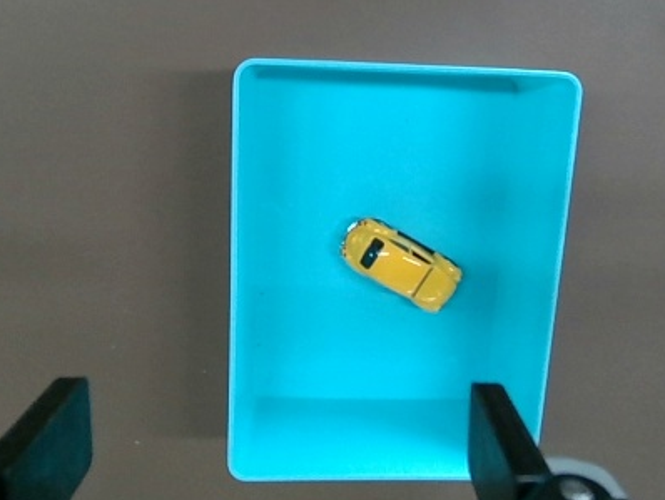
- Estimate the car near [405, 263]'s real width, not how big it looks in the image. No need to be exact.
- 2 inches.
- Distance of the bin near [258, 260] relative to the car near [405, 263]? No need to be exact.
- 5 inches.
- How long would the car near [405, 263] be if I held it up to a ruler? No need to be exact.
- 4 inches.
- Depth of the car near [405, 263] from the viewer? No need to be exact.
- 21 inches.
